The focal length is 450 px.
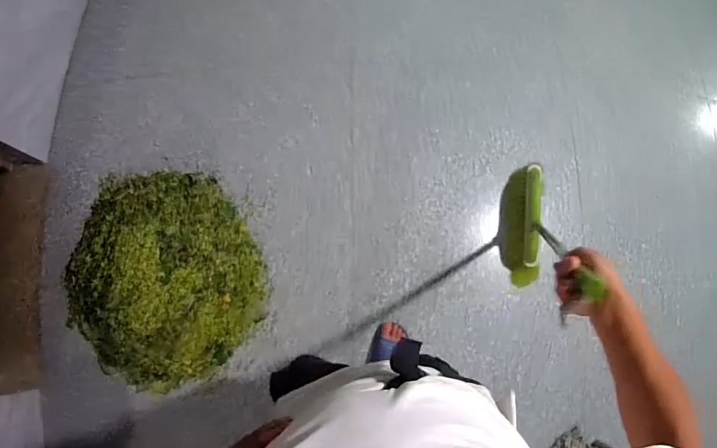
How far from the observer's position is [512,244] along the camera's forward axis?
4.630ft

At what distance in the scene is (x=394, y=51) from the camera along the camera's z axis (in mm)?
1537

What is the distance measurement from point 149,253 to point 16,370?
934 millimetres

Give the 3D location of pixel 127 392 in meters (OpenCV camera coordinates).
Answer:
(-0.805, 0.595, 1.352)

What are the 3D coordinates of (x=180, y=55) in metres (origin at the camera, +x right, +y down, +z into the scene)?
(-0.692, -0.658, 1.572)

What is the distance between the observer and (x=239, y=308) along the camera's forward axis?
1404 millimetres

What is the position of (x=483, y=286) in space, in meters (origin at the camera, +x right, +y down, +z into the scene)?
(0.413, 0.206, 1.440)

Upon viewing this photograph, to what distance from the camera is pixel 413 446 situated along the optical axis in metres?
0.313

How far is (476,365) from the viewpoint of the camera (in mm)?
1381

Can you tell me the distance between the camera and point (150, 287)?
1.205 m

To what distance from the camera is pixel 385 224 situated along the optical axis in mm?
1471

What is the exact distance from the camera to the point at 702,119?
1614 mm

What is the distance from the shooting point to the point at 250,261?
1429 millimetres

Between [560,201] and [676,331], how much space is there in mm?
776
